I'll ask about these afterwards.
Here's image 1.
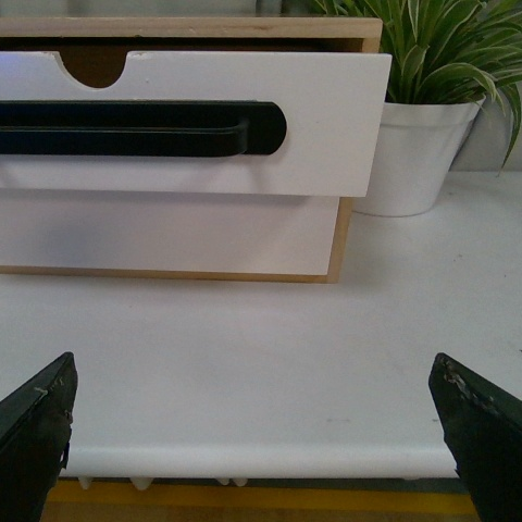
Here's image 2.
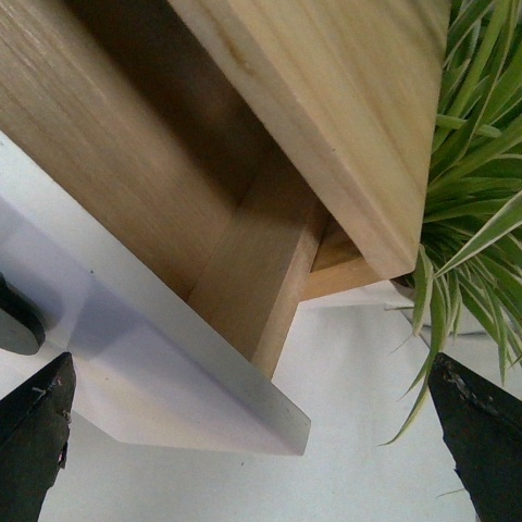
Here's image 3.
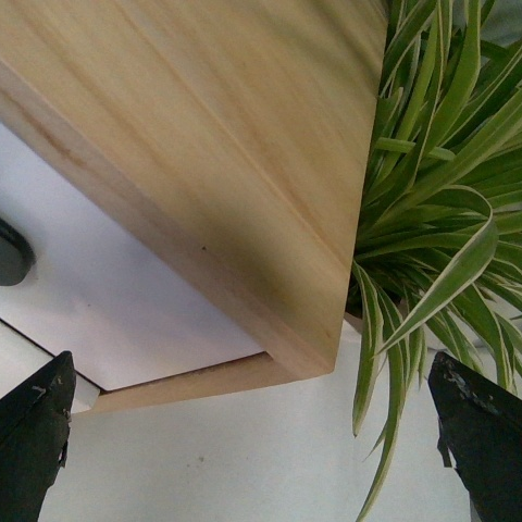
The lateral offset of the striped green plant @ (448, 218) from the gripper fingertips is 122 mm right.
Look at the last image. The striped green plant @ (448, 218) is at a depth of 234 mm.
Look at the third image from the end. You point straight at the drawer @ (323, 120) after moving 56 mm right and 19 mm up.
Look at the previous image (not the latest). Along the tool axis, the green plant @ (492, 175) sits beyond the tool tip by 168 mm.
